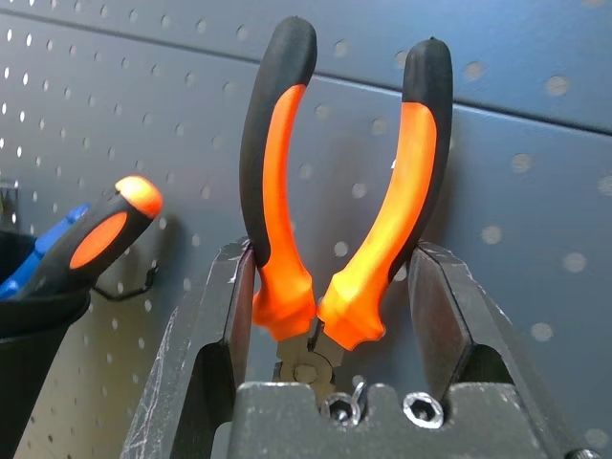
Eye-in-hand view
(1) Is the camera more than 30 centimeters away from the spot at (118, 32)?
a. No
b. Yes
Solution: a
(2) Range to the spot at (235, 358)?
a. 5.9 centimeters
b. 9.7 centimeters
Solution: b
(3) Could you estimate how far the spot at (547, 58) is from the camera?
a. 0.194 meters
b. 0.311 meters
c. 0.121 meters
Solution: c
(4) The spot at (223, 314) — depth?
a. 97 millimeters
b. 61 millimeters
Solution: a
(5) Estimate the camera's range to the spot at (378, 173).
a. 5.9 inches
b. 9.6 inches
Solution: a
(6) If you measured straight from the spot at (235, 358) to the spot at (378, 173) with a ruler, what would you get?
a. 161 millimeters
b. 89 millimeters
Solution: b
